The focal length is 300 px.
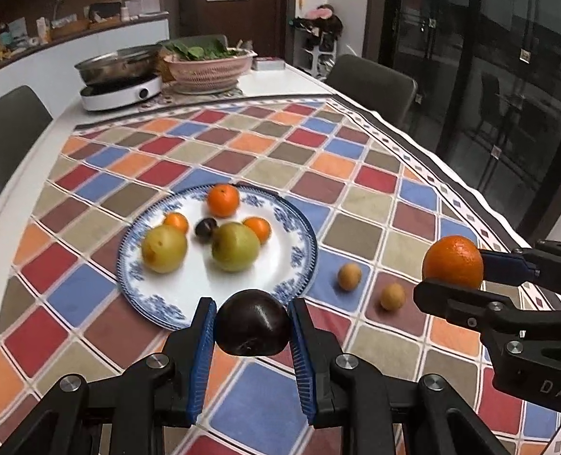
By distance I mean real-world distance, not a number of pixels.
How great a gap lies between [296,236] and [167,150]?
312 mm

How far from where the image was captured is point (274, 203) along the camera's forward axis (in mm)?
371

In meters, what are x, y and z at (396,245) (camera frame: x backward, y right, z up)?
(-0.351, 0.146, -0.022)

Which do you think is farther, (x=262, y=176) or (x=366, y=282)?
(x=262, y=176)

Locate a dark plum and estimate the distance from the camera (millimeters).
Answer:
[254,322], 100 millimeters

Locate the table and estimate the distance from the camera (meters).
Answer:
(29, 175), 0.427 meters

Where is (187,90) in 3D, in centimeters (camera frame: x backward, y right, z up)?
(-72.9, -25.1, 38.3)

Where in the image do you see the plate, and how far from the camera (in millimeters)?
(303,242), 324 millimeters

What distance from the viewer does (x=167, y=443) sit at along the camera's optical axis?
16.9 cm

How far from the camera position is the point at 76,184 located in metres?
0.407

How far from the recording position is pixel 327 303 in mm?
282

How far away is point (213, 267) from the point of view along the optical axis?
0.301m

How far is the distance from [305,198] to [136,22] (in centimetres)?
181.1

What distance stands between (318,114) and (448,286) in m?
0.608

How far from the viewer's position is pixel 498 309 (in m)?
0.100

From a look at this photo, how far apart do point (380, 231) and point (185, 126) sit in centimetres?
44.1

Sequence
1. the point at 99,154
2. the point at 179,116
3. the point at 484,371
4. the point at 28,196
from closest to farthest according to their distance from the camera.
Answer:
the point at 484,371 < the point at 28,196 < the point at 99,154 < the point at 179,116

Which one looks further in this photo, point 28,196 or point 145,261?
point 28,196

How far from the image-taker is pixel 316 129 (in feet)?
1.932

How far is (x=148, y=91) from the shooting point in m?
0.661
